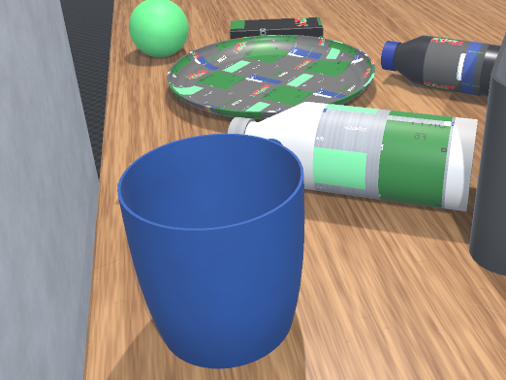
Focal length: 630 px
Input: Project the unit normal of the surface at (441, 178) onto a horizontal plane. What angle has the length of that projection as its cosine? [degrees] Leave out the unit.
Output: 9
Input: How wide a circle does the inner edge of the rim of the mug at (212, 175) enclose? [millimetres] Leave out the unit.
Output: 88
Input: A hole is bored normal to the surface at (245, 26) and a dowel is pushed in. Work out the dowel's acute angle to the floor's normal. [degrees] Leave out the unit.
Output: 1
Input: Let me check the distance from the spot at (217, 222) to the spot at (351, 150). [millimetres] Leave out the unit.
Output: 106
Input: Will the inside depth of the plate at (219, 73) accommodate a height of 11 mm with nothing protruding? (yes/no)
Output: yes
